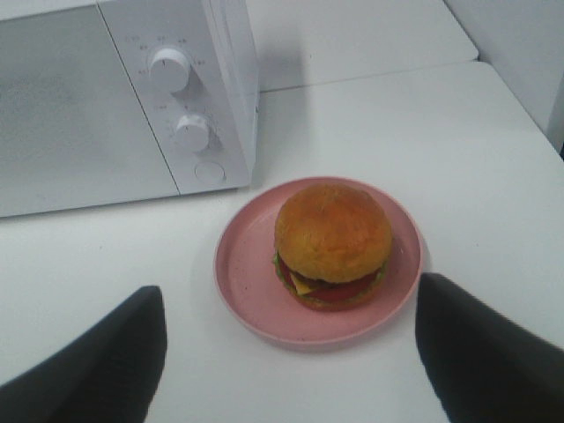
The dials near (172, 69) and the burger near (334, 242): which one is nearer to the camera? burger
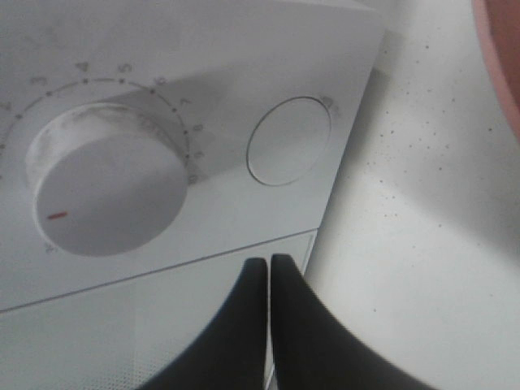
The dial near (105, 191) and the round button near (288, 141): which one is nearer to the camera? dial
